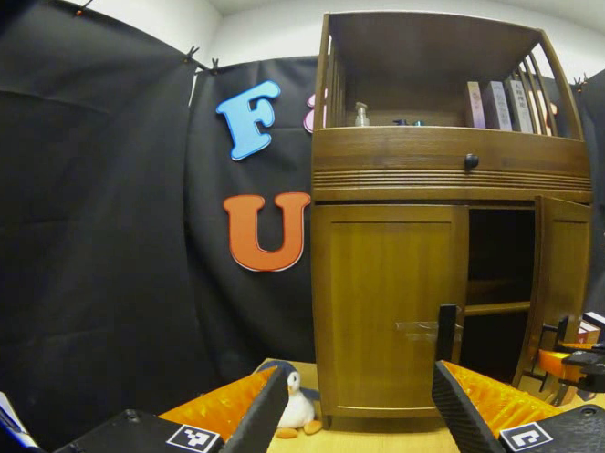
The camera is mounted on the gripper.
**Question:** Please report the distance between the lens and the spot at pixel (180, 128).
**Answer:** 37.5 inches.

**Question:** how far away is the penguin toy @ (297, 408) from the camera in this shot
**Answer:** 20.2 inches.

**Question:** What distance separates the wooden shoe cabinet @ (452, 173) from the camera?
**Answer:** 16.1 inches.

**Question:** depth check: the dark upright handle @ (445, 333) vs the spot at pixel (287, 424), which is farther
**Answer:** The spot at pixel (287, 424).

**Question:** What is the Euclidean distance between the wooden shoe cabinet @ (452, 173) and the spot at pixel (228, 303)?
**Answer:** 34.8 inches.

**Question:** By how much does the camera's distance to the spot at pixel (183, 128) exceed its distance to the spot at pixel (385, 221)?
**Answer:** 20.9 inches.

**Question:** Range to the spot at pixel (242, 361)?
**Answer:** 39.5 inches.

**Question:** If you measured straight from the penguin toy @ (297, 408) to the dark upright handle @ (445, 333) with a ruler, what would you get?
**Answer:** 14.5 inches.

